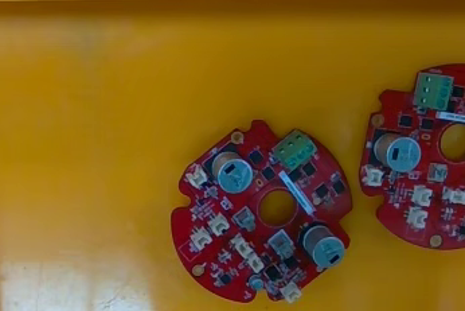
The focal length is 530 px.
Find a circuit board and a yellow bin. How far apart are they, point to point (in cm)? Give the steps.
Circuit board: pixel (222, 236), depth ≈ 25.8 cm
Yellow bin: pixel (36, 86), depth ≈ 24.7 cm
Gap in the image plane ≈ 11.3 cm
Depth gap = 25.8 − 24.7 = 1.1 cm
Straight-line distance = √(gap in the image plane² + depth gap²) = √(11.3² + 1.1²) = 11.4 cm
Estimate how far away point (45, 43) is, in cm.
24.0
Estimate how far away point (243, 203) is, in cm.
25.7
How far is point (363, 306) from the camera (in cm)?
29.0
